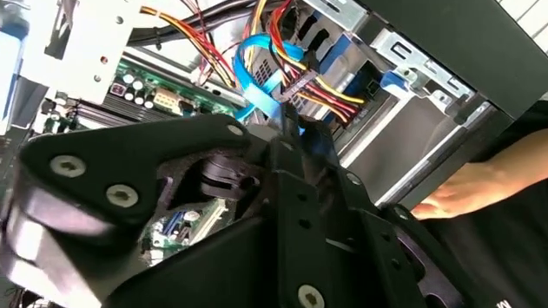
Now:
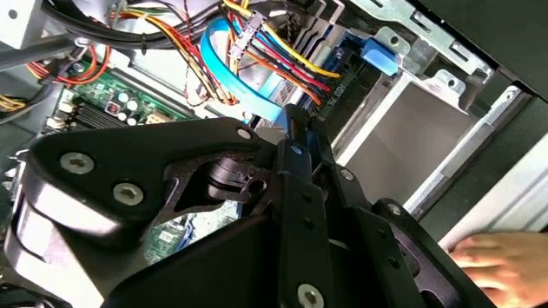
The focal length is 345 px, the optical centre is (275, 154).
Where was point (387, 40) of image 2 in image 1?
[401, 72]
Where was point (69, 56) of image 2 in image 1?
hidden
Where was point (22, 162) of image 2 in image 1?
hidden
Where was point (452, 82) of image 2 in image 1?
[442, 98]
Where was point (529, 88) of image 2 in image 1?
[496, 105]
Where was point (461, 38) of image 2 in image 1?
[456, 76]
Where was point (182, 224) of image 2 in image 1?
hidden
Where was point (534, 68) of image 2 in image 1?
[502, 93]
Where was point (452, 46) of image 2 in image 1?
[449, 80]
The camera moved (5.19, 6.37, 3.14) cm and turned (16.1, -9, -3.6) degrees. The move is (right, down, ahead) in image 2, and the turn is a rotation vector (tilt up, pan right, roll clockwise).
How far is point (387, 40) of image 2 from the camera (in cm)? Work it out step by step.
Same point in image 1: (401, 72)
Lens distortion: small
With the camera's turn undone = (401, 72) rotated by (-16.1, 9, 3.6) degrees = (465, 178)
Shift in y = 178 − 40 = 138 px
Pixels from centre = 178 − 154 = 24 px
Depth = (focal length × move down − pixels from centre × move ahead) / shift = (345 × 6.37 − 24 × 3.14) / 138 = (2197.65 − 75.36) / 138 = 2122.29 / 138 = 15.4 cm
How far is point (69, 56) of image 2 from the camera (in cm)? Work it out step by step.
Same point in image 1: hidden, so can't triangulate
Depth ≈ 26.6 cm
